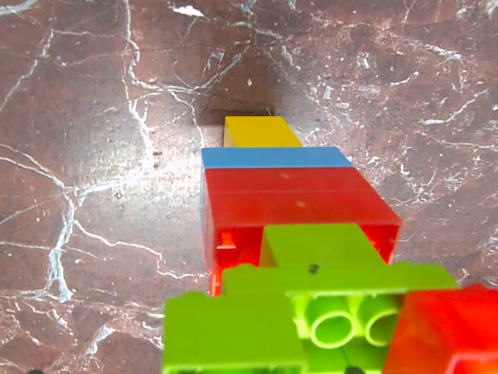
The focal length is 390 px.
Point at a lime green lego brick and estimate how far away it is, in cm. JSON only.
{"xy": [311, 243], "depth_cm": 11.9}
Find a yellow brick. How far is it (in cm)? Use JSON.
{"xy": [249, 132], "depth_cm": 19.5}
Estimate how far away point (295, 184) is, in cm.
14.9
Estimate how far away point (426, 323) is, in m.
0.095
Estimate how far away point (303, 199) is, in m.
0.141
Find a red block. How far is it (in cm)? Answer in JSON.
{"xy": [481, 359], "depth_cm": 8.7}
